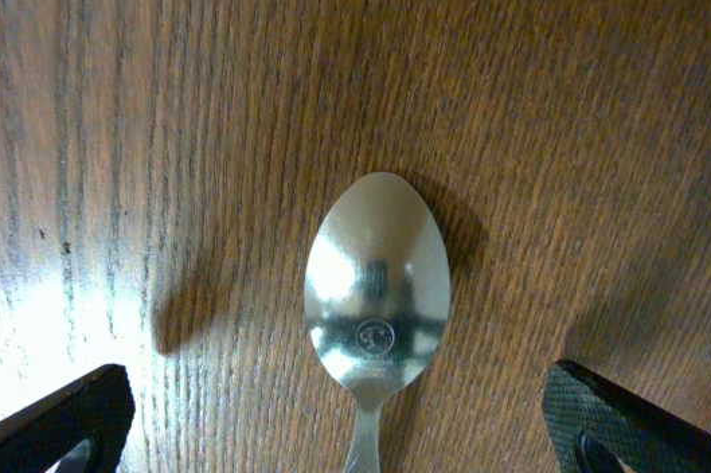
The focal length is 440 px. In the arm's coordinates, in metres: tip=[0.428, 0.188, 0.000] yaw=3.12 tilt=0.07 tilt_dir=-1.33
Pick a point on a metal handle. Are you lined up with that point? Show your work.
Metal handle: at (368, 425)
Where the gripper would land: (337, 359)
Offset right in the picture ≈ 0.007 m
Offset up in the picture ≈ -0.004 m
Picture right, in the arm's axes = (cos(yaw), sin(yaw)) = (cos(3.12), sin(3.12)) = (-1.000, 0.022)
Picture up, in the arm's axes = (-sin(yaw), cos(yaw)) = (-0.022, -1.000)
Move = offset right * picture right + offset up * picture up = 0.007 * (-1.000, 0.022) + (-0.004) * (-0.022, -1.000) = (-0.007, 0.004) m
New position = tip + move = (0.428, 0.188) + (-0.007, 0.004) = (0.421, 0.192) m
Length of the move = sqrt((-0.007)^2 + 0.004^2) = 0.008 m
Lined up (within 0.02 m)? 0.008 < 0.02, so yes
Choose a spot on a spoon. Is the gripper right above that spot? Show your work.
Spoon: at (377, 276)
Where the gripper would land: (337, 359)
Offset right in the picture ≈ 0.007 m
Offset up in the picture ≈ 0.029 m
Picture right, in the arm's axes = (cos(yaw), sin(yaw)) = (cos(3.12), sin(3.12)) = (-1.000, 0.022)
Picture up, in the arm's axes = (-sin(yaw), cos(yaw)) = (-0.022, -1.000)
Move = offset right * picture right + offset up * picture up = 0.007 * (-1.000, 0.022) + 0.029 * (-0.022, -1.000) = (-0.008, -0.029) m
New position = tip + move = (0.428, 0.188) + (-0.008, -0.029) = (0.420, 0.159) m
Length of the move = sqrt((-0.008)^2 + (-0.029)^2) = 0.030 m
Lined up (within 0.02 m)? 0.030 >= 0.02, so no
